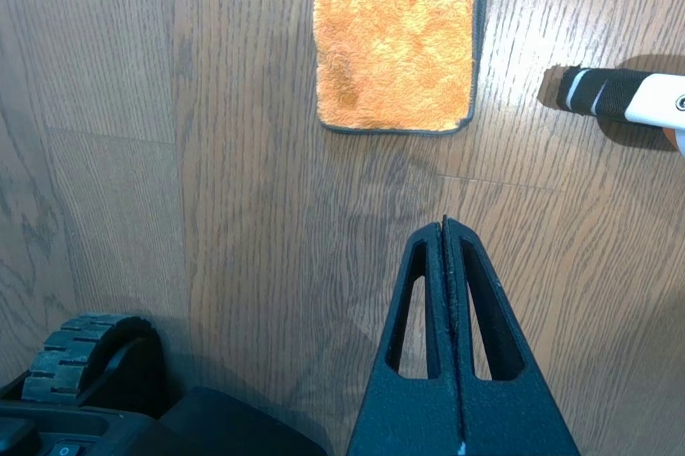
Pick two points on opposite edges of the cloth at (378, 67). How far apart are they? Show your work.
Actual span ≈ 14.1 cm
Edge pixels: (317, 67), (478, 67)
Span in pixels = 478 - 317 = 161 px
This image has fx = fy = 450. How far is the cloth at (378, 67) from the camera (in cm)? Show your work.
Depth = focal length * actual span / span in pixels = 450 * 14.1 / 161 = 39.4 cm
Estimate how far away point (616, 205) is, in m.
0.436
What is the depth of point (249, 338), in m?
0.509
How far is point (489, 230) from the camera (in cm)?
44.9
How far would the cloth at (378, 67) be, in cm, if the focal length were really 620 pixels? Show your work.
Depth = focal length * actual span / span in pixels = 620 * 14.1 / 161 = 54.3 cm
